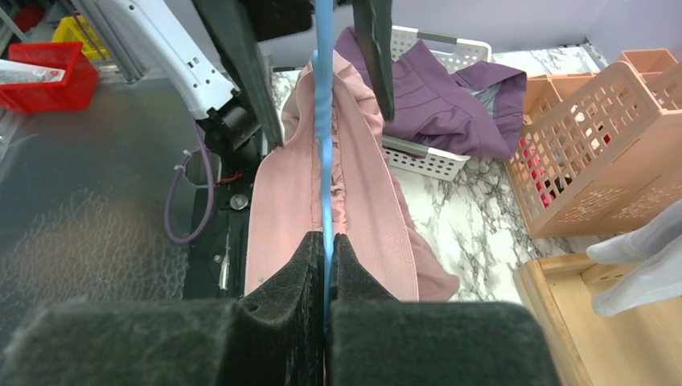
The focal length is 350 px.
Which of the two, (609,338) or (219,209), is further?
(219,209)

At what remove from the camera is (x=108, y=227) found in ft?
1.879

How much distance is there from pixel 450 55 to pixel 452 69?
0.027m

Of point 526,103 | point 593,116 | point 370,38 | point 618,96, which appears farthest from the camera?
point 526,103

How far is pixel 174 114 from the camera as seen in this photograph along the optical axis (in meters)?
0.703

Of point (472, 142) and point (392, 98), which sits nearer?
point (392, 98)

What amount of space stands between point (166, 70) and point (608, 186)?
580 mm

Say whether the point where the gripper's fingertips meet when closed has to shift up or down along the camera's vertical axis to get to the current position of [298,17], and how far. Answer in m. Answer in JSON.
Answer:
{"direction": "up", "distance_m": 0.124}

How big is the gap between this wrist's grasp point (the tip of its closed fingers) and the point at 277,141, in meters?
0.060

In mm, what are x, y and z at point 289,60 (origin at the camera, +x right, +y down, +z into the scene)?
(-121, -307, 794)

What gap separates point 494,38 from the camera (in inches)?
31.53

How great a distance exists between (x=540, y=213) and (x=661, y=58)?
416mm

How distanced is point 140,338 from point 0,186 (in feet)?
2.766

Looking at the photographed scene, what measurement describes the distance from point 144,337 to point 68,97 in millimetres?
867

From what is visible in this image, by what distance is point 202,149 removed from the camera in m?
0.560

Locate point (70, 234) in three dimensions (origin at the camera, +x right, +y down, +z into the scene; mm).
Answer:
(-449, 65, 568)

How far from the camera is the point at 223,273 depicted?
52.7cm

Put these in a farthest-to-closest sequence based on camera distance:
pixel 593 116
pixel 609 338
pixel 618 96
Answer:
pixel 609 338 → pixel 593 116 → pixel 618 96

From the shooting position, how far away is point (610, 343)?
45.9cm

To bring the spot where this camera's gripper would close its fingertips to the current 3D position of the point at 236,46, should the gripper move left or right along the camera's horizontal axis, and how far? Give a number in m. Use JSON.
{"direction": "left", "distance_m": 0.044}

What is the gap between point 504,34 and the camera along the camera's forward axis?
793 mm

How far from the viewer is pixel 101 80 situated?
75.9cm

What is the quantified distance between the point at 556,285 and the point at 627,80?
0.290 metres

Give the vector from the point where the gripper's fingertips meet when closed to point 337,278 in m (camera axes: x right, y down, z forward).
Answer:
(0.004, 0.003, -0.057)

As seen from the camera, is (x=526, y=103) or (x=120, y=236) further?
(x=526, y=103)

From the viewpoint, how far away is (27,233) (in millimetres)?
571

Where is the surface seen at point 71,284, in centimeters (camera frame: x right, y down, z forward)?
(-41.3, 13.6, 52.5)
